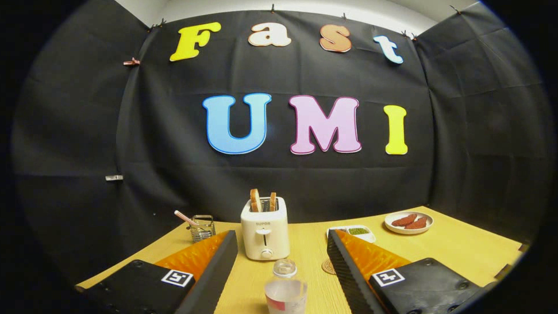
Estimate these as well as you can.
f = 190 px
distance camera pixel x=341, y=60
83.6 centimetres
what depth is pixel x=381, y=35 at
87.4 centimetres
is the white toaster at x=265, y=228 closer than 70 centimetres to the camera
Yes
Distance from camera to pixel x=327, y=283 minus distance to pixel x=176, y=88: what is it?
-42.7 centimetres
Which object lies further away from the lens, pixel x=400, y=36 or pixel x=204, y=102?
Pixel x=400, y=36
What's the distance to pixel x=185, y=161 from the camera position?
75.3 centimetres
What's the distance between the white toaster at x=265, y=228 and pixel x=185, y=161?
52.5 centimetres
